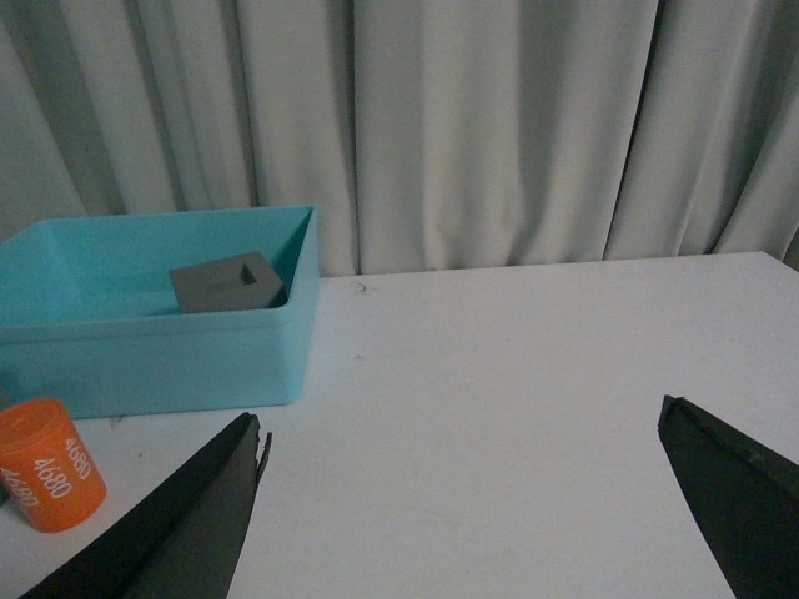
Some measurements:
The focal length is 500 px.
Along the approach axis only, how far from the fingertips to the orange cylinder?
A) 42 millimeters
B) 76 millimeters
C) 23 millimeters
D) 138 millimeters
D)

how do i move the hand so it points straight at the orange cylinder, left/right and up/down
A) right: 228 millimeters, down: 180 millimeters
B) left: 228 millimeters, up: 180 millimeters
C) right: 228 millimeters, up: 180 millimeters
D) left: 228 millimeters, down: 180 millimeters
D)

